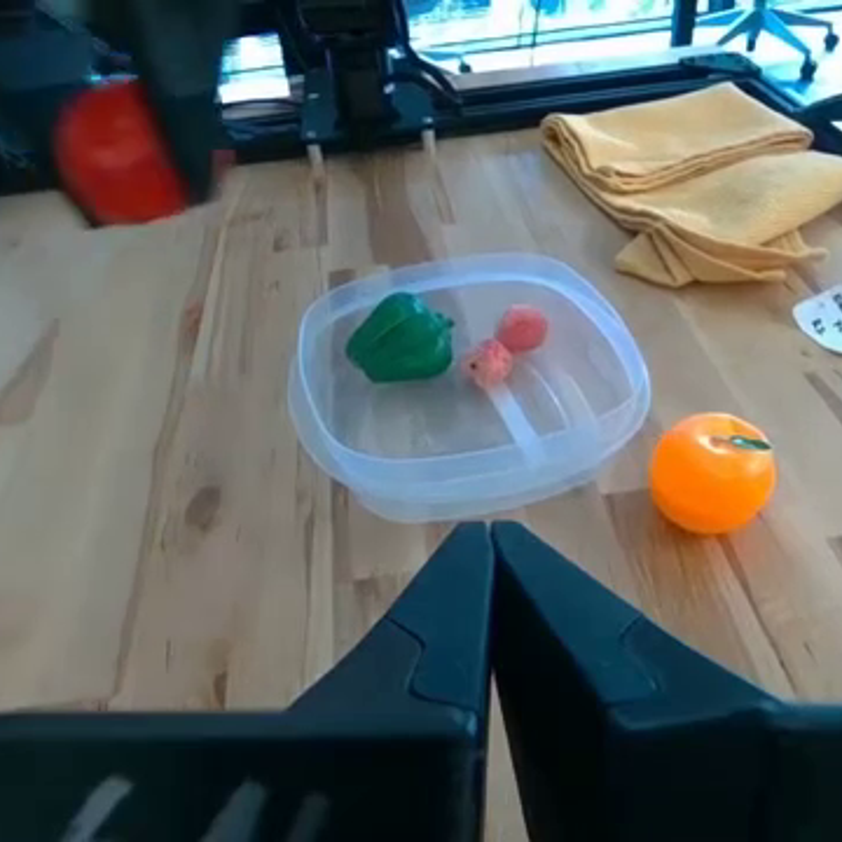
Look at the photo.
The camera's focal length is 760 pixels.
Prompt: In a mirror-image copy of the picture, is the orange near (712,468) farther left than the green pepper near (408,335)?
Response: yes

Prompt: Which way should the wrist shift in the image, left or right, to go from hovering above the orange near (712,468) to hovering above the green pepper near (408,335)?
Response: left

